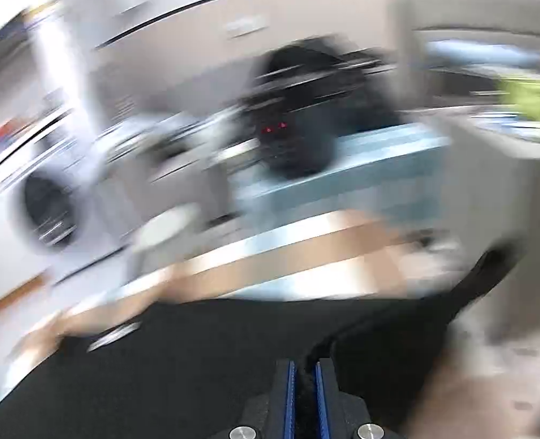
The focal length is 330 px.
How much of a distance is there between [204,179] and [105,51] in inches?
59.60

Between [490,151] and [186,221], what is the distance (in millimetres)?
1238

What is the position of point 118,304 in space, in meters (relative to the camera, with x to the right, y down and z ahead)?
(-0.240, 0.121, 0.460)

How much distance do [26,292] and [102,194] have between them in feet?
3.881

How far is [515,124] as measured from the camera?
1.776 ft

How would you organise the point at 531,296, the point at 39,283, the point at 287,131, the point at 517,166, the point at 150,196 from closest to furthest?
the point at 517,166
the point at 531,296
the point at 287,131
the point at 150,196
the point at 39,283

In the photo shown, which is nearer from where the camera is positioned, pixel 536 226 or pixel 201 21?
pixel 536 226

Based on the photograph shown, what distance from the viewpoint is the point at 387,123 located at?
119.0 centimetres

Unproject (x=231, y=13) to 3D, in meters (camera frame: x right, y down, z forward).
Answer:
(-0.342, -1.688, 2.263)

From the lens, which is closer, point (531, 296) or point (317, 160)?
point (531, 296)

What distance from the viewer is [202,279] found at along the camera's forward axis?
44.5cm

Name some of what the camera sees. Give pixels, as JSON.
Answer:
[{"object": "black sleeve", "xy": [394, 327]}]

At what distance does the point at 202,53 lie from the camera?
2333 millimetres

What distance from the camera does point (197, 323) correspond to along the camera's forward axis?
35.8 centimetres

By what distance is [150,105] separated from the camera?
6.885 ft

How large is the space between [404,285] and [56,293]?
2.252 meters

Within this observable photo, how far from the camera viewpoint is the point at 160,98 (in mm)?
2259

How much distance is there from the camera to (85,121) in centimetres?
166.1
